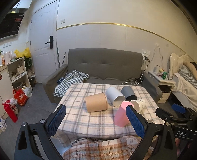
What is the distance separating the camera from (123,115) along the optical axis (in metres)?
0.240

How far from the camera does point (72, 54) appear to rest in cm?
109.7

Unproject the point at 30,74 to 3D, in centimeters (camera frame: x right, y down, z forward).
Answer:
(-171.4, -25.9, 144.3)

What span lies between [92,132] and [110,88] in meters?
0.251

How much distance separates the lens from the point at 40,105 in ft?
3.227

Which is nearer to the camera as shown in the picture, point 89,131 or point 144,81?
point 89,131

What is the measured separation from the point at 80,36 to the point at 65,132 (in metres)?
1.257

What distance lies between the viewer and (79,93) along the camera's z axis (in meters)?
0.472

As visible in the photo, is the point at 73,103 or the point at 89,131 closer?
the point at 89,131

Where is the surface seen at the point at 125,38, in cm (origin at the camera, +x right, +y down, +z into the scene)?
(45.7, -70.5, 96.0)

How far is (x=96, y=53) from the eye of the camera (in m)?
1.048

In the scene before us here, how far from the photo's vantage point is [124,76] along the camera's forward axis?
1.084m

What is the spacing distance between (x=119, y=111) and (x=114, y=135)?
0.098 meters

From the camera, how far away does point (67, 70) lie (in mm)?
1202

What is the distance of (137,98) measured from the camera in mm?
427

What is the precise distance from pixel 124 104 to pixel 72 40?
1.248 meters

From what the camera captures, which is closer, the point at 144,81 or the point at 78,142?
the point at 78,142
